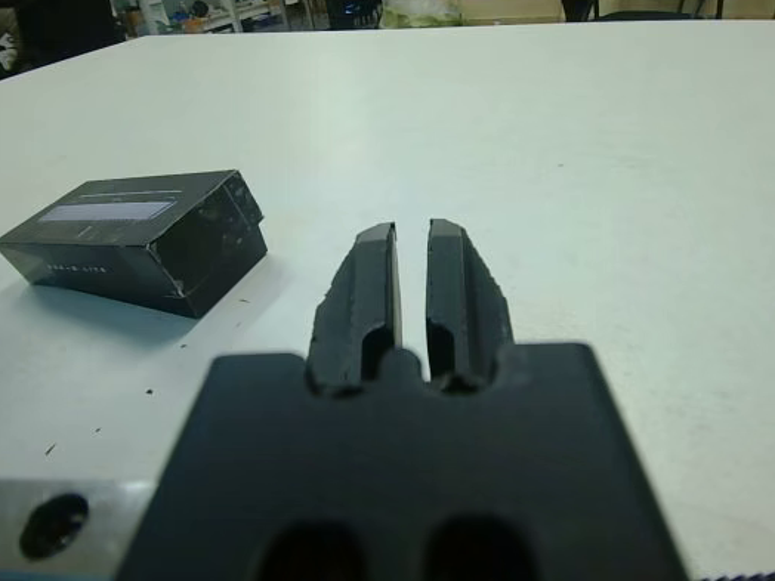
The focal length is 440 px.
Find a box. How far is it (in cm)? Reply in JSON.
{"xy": [169, 241], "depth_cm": 16.6}
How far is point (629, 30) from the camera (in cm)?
50.3
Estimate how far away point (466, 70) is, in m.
0.437
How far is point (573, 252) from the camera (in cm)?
19.1
